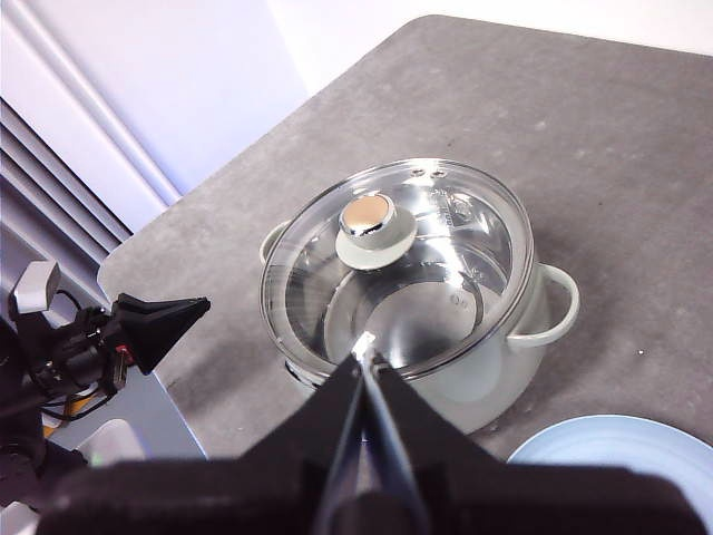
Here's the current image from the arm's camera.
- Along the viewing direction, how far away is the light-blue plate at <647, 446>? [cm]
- Maybe 38.4cm.
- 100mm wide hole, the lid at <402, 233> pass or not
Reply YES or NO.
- NO
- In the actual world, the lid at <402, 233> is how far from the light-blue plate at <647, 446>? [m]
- That's roughly 0.247m.
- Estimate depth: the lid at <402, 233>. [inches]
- 15.2in.
